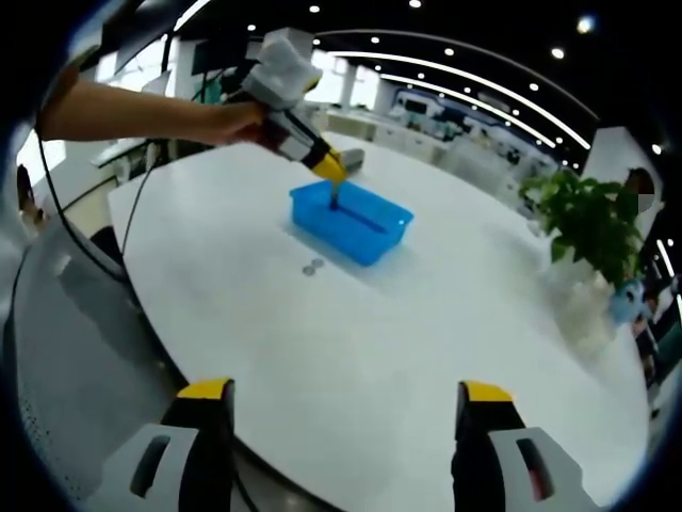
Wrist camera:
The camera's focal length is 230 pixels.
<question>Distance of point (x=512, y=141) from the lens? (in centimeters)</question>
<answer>Point (x=512, y=141) sits about 330.8 centimeters away.</answer>
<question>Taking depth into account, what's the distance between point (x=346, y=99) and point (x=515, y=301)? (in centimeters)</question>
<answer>About 552.2 centimeters.</answer>
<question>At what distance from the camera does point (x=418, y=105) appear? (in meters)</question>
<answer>Approximately 3.948 meters.</answer>
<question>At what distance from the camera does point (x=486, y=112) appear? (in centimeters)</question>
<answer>Maybe 335.2 centimeters.</answer>
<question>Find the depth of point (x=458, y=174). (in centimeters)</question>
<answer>About 129.4 centimeters from the camera.</answer>
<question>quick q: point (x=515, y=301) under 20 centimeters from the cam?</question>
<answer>no</answer>
